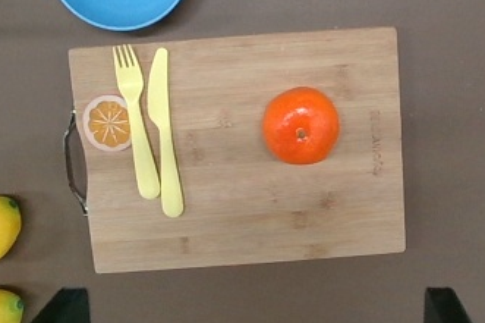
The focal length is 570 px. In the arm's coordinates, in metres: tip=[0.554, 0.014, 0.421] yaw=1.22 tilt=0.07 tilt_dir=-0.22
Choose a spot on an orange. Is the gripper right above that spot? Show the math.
Orange: pixel (301, 116)
Going straight down, the gripper lands at: (280, 82)
Gap right in the picture ≈ 0.019 m
Gap up in the picture ≈ -0.024 m
Picture right, in the arm's axes = (cos(yaw), sin(yaw)) = (cos(1.22), sin(1.22)) = (0.344, 0.939)
Picture up, in the arm's axes = (-sin(yaw), cos(yaw)) = (-0.939, 0.344)
Move = gap right × picture right + gap up × picture up = 0.019 × (0.344, 0.939) + (-0.024) × (-0.939, 0.344) = (0.029, 0.010) m
Target = tip + move = (0.554, 0.014) + (0.029, 0.010) = (0.583, 0.024) m
Length of the move = √(0.029² + 0.010²) = 0.031 m
Lined up (within 0.02 m)? 0.031 ≥ 0.02, so no
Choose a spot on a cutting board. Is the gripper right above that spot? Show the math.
Cutting board: pixel (255, 210)
Going straight down, the gripper lands at: (280, 82)
Gap right in the picture ≈ -0.029 m
Gap up in the picture ≈ -0.134 m
Picture right, in the arm's axes = (cos(yaw), sin(yaw)) = (cos(1.22), sin(1.22)) = (0.344, 0.939)
Picture up, in the arm's axes = (-sin(yaw), cos(yaw)) = (-0.939, 0.344)
Move = gap right × picture right + gap up × picture up = -0.029 × (0.344, 0.939) + (-0.134) × (-0.939, 0.344) = (0.116, -0.073) m
Target = tip + move = (0.554, 0.014) + (0.116, -0.073) = (0.670, -0.059) m
Length of the move = √(0.116² + (-0.073)²) = 0.137 m
Lined up (within 0.02 m)? 0.137 ≥ 0.02, so no
